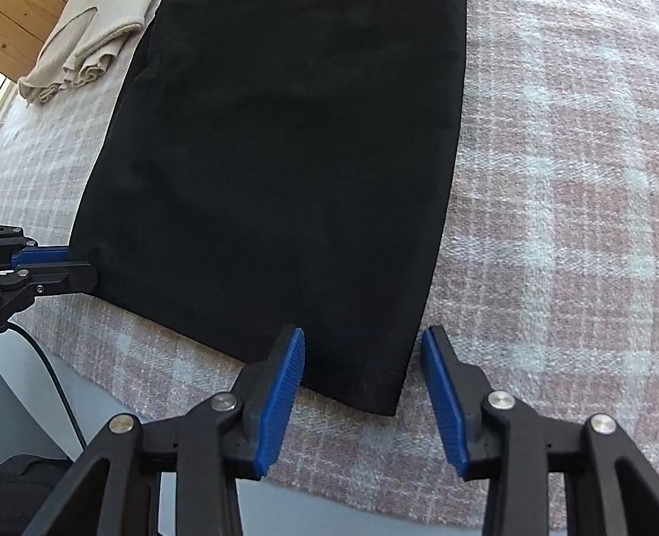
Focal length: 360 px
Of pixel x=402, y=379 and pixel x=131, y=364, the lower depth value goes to pixel x=402, y=379.
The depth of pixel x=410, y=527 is 0.112 meters.
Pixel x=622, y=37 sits 0.112 meters from the camera.
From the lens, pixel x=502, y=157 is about 0.128 meters away.
